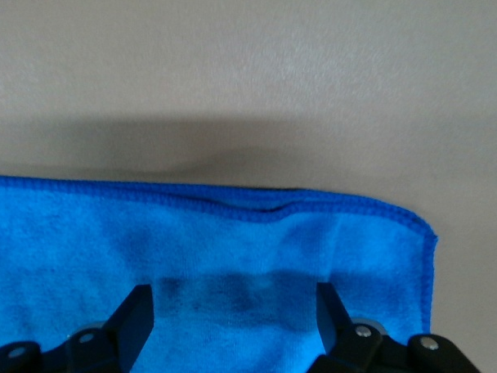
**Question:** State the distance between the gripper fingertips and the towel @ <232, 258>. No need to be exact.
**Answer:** Something like 1 inch.

